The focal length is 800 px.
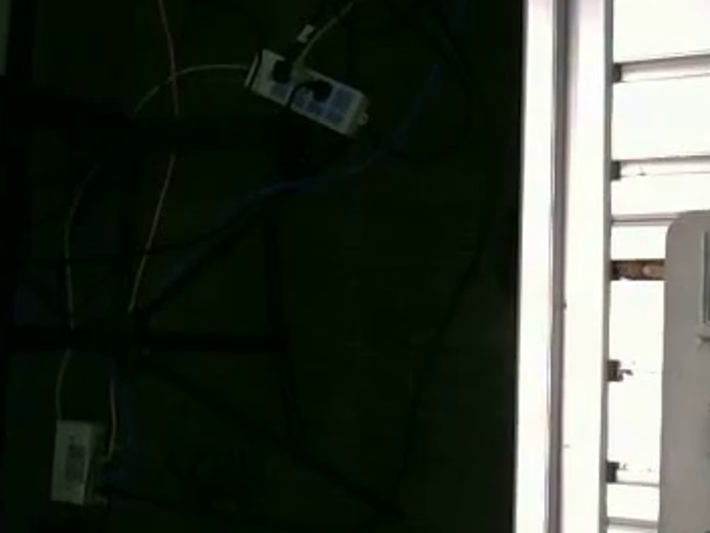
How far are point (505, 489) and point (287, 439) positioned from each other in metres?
0.38

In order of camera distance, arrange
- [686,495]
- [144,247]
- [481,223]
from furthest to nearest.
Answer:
[144,247] → [481,223] → [686,495]

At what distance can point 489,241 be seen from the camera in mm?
1171

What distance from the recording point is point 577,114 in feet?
0.99

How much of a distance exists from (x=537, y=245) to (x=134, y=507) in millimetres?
1328

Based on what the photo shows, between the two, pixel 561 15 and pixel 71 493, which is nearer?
pixel 561 15

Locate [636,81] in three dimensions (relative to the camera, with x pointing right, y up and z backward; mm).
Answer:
(106, 70, -294)

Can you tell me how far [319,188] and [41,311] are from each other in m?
0.68

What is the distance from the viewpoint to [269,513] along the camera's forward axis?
1316 millimetres

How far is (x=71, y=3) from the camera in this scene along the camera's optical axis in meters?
1.69

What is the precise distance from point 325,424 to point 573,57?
103.8 cm

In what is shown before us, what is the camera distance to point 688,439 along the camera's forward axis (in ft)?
0.85

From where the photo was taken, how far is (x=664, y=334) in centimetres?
26.8

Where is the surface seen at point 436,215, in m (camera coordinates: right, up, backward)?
(0.126, 0.078, -1.220)

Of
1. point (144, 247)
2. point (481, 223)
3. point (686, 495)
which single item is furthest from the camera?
point (144, 247)

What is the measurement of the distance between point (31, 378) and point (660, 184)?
1546 mm

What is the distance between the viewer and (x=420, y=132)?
49.24 inches

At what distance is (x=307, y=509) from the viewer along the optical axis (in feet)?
4.20

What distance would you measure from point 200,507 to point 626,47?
4.120ft

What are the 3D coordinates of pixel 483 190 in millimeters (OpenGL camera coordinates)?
(192, 112, -1185)

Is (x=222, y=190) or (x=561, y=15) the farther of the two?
(x=222, y=190)

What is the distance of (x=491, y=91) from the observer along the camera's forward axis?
1.20 meters
